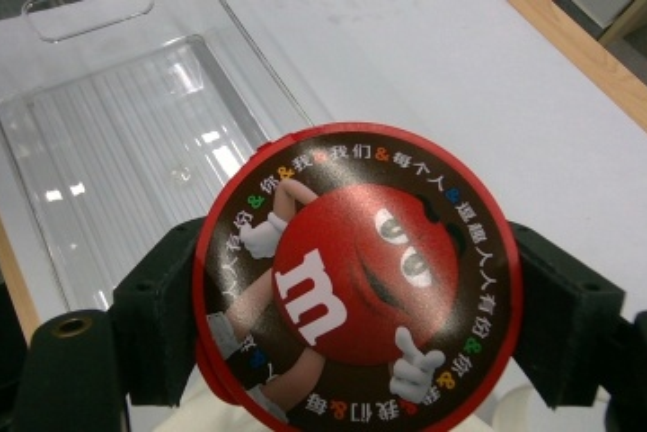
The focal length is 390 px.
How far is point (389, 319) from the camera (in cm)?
6.5
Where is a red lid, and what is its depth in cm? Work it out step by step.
Pixel: (358, 269)
Opposite edges: (194, 276), (520, 276)
Apparent size = 520 - 194 = 326 px
Real size: about 5.7 cm
Distance from the camera = focal length * real size / apparent size = 390 * 5.7 / 326 = 6.8 cm
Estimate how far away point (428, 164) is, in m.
0.071
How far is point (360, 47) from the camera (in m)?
0.362
